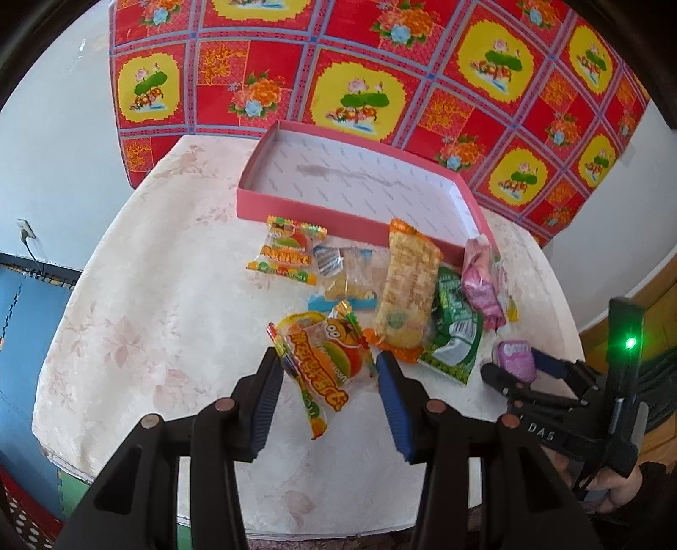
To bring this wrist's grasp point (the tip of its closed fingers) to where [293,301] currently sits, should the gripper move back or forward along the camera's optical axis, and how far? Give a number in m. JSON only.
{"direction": "forward", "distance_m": 0.057}

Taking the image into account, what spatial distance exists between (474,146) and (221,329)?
0.395 metres

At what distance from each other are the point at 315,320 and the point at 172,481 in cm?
9.2

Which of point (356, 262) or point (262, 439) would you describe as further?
point (356, 262)

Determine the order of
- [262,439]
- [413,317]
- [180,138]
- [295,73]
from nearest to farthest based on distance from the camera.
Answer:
[262,439] < [413,317] < [295,73] < [180,138]

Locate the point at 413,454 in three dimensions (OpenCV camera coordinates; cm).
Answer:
(2.5, 4.9, 6.2)

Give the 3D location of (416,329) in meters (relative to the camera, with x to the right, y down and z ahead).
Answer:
(0.062, 0.029, 0.172)

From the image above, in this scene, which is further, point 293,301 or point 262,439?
point 293,301

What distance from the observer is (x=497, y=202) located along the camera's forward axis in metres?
0.373

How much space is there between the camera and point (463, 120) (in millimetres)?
263

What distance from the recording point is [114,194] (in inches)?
14.03

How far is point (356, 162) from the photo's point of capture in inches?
12.59

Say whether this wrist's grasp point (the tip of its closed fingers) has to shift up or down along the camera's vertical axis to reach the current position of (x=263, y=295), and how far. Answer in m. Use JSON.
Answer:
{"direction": "up", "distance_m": 0.030}

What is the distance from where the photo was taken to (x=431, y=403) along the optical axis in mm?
75

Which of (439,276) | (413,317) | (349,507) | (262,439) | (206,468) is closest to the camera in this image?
(206,468)

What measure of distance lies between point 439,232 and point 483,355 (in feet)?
0.500

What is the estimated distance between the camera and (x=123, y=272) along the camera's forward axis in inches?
6.18

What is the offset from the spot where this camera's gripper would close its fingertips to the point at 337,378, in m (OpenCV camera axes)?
(0.004, 0.003, -0.025)

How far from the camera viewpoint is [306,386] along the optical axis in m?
0.101

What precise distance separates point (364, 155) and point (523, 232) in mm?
334

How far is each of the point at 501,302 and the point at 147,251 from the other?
0.290 meters

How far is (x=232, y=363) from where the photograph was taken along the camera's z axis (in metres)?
0.152

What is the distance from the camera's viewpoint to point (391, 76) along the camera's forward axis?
22.8 centimetres

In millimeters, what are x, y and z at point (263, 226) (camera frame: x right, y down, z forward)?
(-57, -55, 219)

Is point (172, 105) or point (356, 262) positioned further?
point (172, 105)

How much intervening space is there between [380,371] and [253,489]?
0.344 feet

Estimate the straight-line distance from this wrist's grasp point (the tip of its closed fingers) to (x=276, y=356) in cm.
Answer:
3.1
